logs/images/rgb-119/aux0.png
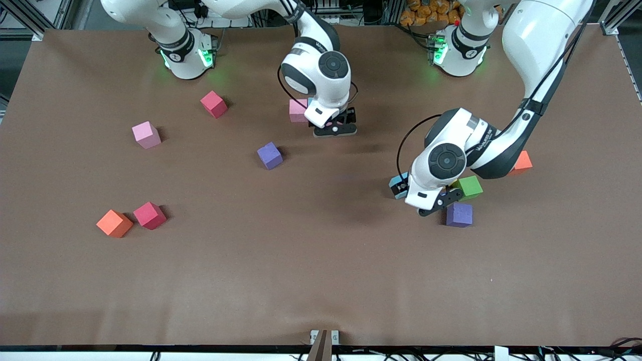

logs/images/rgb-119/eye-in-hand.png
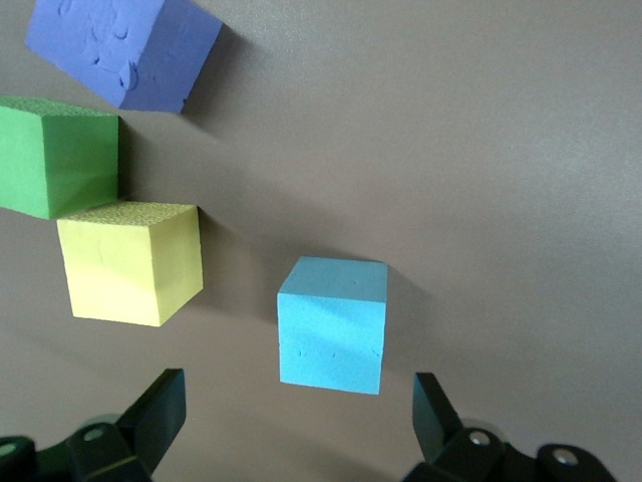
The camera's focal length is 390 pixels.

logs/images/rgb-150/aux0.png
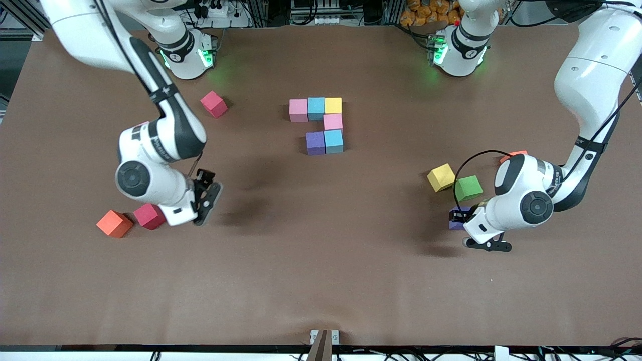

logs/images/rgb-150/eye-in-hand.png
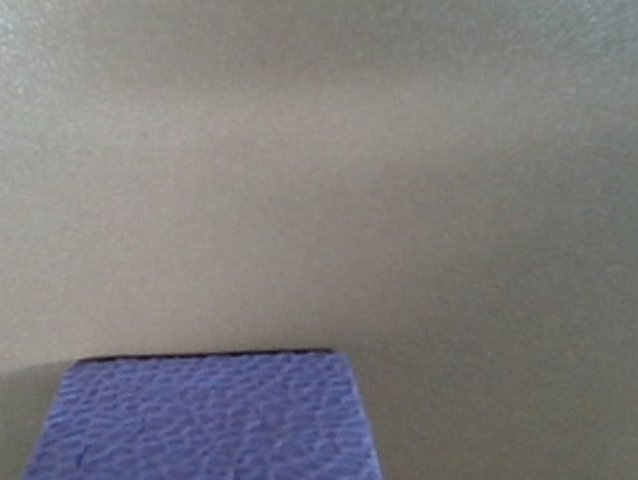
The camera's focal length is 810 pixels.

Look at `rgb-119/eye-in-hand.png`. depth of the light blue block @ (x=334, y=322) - 21.2 cm
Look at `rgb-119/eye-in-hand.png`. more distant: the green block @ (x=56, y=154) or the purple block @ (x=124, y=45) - the green block
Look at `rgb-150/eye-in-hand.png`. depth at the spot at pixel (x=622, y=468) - 19.6 cm
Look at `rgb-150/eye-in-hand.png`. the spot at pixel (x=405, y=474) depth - 18.9 cm
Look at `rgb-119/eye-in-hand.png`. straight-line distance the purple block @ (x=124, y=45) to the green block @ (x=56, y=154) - 8.0 cm
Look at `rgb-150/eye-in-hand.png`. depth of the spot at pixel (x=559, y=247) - 17.8 cm
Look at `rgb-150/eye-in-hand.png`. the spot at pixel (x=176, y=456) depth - 13.3 cm
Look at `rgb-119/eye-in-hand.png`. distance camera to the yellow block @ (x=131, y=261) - 22.5 cm
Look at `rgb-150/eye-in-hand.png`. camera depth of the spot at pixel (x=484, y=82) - 16.7 cm
